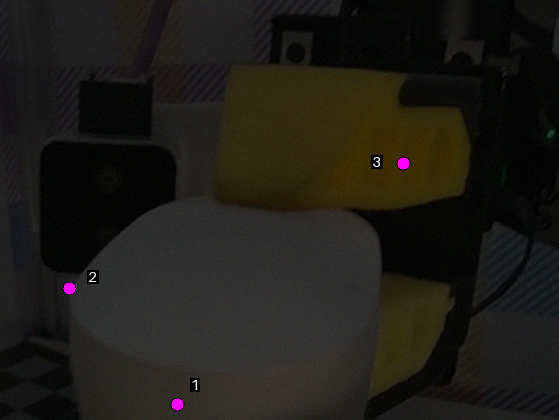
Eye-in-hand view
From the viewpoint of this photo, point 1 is 7.8cm away.
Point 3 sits 12.6cm from the camera.
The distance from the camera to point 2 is 87.9cm.
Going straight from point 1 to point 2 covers 85.1cm.
